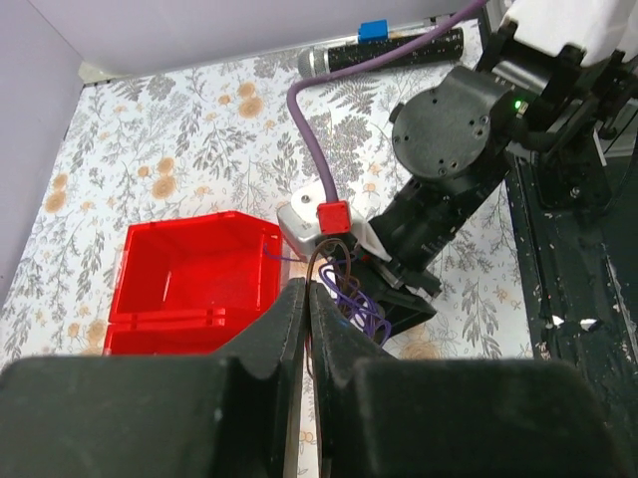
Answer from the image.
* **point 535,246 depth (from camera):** 42.3 centimeters.
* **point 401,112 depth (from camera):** 24.0 centimeters.
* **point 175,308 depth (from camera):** 49.5 centimeters.
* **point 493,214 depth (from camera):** 44.7 centimeters.
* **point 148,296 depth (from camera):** 47.6 centimeters.
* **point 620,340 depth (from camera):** 36.8 centimeters.
